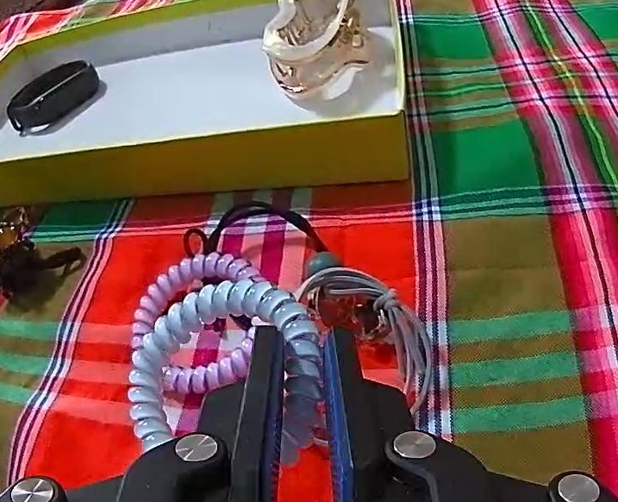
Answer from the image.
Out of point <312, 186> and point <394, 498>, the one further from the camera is point <312, 186>.
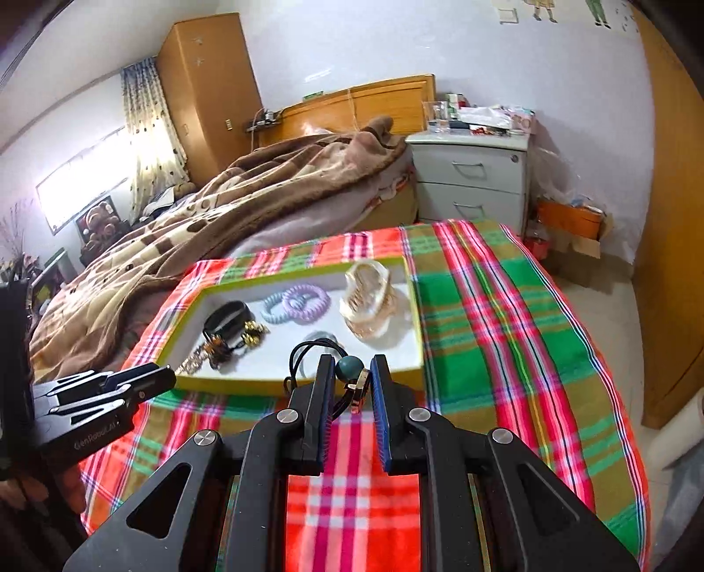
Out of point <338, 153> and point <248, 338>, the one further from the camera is point <338, 153>.
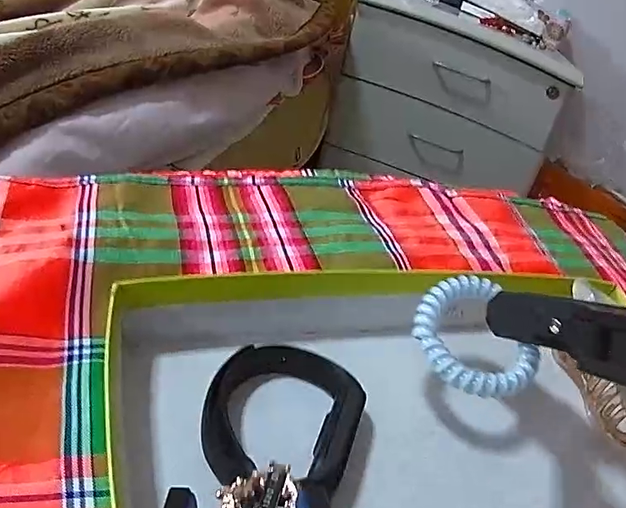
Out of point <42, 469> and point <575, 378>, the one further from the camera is point <575, 378>.
